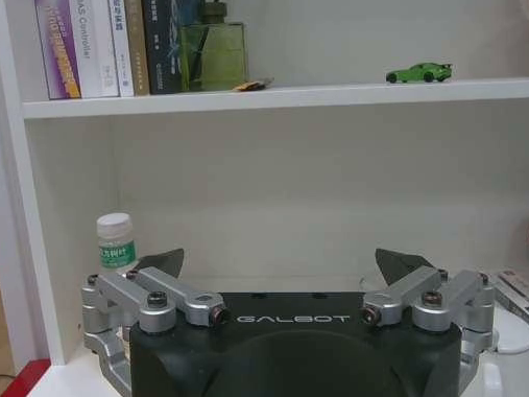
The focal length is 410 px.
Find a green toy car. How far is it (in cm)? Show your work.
Location: (419, 72)
Edge pixels: (386, 74), (452, 71)
Size in the image = sqrt((452 - 386)^2 + (74 - 71)^2) = 66 px
True size: about 8.1 cm
Depth = focal length * true size / size in the image = 410 * 8.1 / 66 = 50.3 cm
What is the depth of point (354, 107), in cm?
68.8
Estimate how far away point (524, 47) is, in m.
0.656
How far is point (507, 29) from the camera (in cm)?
65.1
